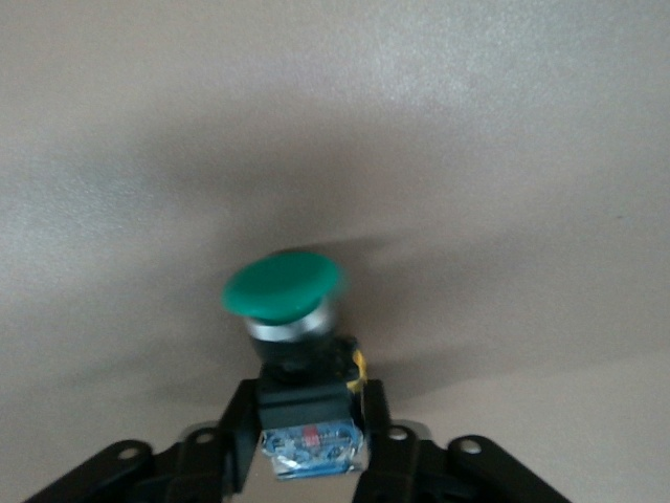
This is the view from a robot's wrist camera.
What distance separates the button near (284,286) from the camera?
A: 2.2cm
B: 4.0cm
C: 13.1cm
D: 7.2cm
C
Give me the range from the camera to the spot at (225,346).
A: 28.1cm
B: 16.1cm
B
Give me the range from the camera to the spot at (643,48).
A: 28.7cm
B: 18.6cm
C: 44.3cm
D: 12.1cm
D
The spot at (643,48) from the button near (284,286), distance?
A: 13.1cm
B: 2.9cm
C: 6.2cm
D: 1.4cm
A
How far into the scene is the spot at (321,452), counting from the camera?
A: 6.7cm
B: 14.0cm
B
I want to know how far the spot at (643,245) is from the camera.
A: 14.0cm
B: 21.5cm
A
Quick one: the spot at (217,220) nearer the lens than the spot at (440,52)?
A: No
B: Yes
A
Depth of the spot at (378,281) from the viewer?
A: 27.4cm
B: 4.4cm
C: 8.1cm
D: 14.9cm
D
